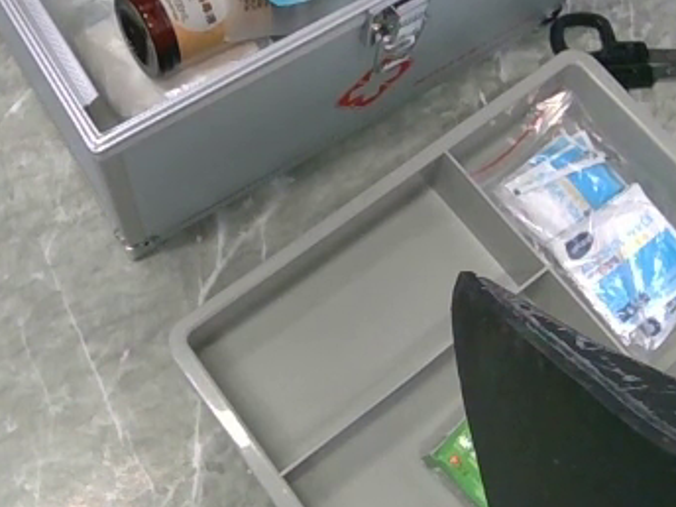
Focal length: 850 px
- point (x=158, y=313) z-depth: 0.377 m
- viewer distance to point (x=258, y=397): 0.370 m
- point (x=539, y=134) camera distance: 0.418 m
- point (x=44, y=319) z distance from camera: 0.370 m
- camera range to point (x=504, y=462): 0.126 m
- distance camera to point (x=671, y=317): 0.393 m
- Euclidean point (x=671, y=317)–point (x=191, y=352): 0.211 m
- lens-to-point (x=191, y=352) distance: 0.340 m
